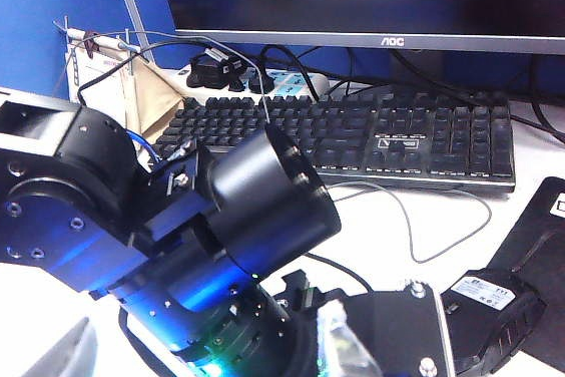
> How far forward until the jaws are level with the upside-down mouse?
15.9 centimeters
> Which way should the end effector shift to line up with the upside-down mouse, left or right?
Right
